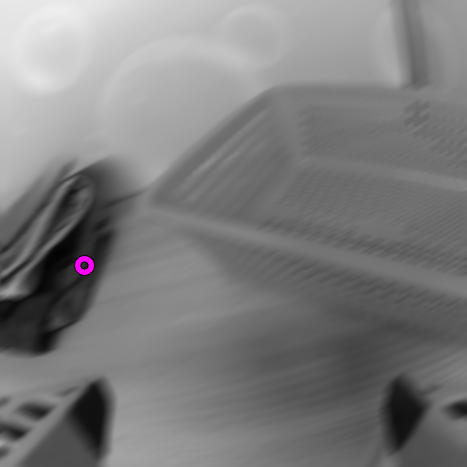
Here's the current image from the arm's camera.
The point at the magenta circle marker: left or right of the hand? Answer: Left.
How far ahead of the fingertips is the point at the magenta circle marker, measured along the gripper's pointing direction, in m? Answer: 0.250 metres.
